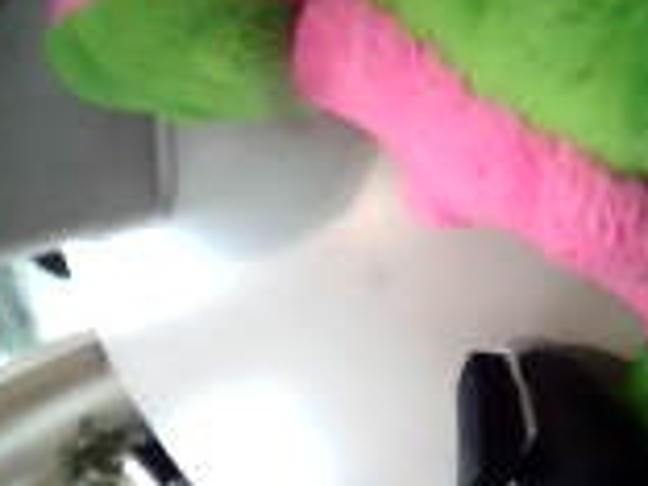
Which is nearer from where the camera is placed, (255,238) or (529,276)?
(529,276)

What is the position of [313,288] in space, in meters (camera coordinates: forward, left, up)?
(0.088, 0.003, -0.012)

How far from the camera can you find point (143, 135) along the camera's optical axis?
101 mm

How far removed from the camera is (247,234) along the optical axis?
0.330 feet

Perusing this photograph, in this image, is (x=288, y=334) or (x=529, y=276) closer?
(x=529, y=276)

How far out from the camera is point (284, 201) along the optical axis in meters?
0.089

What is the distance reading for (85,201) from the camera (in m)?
0.087

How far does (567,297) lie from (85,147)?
0.428 feet

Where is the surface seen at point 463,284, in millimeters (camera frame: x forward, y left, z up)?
(64, -29, -8)

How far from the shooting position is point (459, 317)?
65mm

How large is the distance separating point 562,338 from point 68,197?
13.1 cm

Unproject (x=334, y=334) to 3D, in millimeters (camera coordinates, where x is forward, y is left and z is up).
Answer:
(86, -3, -25)

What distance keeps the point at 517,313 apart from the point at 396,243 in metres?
0.030

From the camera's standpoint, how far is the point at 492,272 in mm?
60

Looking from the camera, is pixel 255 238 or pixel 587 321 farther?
pixel 255 238

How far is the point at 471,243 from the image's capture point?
6.3 centimetres

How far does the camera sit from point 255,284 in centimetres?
10.2

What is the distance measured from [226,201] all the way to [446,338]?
0.256 ft

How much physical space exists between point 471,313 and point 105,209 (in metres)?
0.108

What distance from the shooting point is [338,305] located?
0.276 feet
